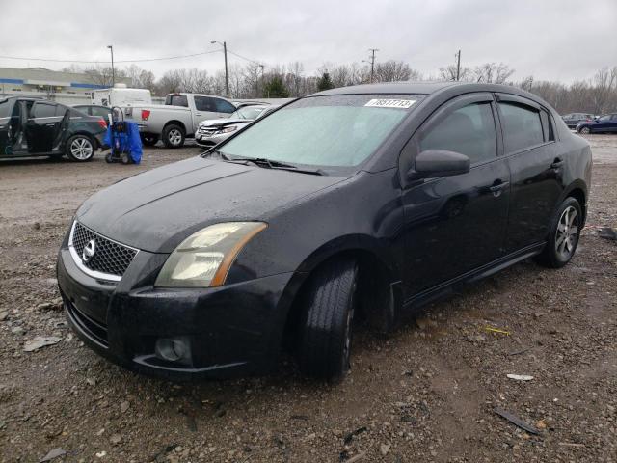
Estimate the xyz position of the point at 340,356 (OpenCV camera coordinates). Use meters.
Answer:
(0.16, 0.62, 2.38)

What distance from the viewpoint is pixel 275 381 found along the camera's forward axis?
8.49 feet

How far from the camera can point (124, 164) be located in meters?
11.7

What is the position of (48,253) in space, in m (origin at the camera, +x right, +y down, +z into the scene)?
(-2.51, 0.21, 4.61)

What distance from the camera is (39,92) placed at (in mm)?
57438

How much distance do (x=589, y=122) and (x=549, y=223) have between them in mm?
32871

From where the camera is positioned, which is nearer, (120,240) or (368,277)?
(120,240)

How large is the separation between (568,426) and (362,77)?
200ft

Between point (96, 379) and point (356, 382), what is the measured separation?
141cm

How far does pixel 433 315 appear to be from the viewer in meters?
3.39

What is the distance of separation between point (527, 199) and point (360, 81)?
189 feet

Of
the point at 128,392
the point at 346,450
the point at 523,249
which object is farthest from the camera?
the point at 523,249

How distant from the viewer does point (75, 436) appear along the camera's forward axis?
218 centimetres

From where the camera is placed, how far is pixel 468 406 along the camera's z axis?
241 centimetres

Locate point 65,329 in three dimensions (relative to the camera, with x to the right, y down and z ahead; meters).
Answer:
(-1.60, 0.64, 3.15)

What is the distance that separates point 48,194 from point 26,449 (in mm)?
6687

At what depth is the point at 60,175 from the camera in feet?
32.8

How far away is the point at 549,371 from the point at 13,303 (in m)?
3.62

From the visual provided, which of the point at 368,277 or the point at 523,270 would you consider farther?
the point at 523,270

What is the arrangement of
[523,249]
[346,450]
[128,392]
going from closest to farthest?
[346,450] → [128,392] → [523,249]

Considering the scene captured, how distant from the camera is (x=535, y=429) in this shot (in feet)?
7.33

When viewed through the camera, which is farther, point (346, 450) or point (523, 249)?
point (523, 249)

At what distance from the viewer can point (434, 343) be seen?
119 inches
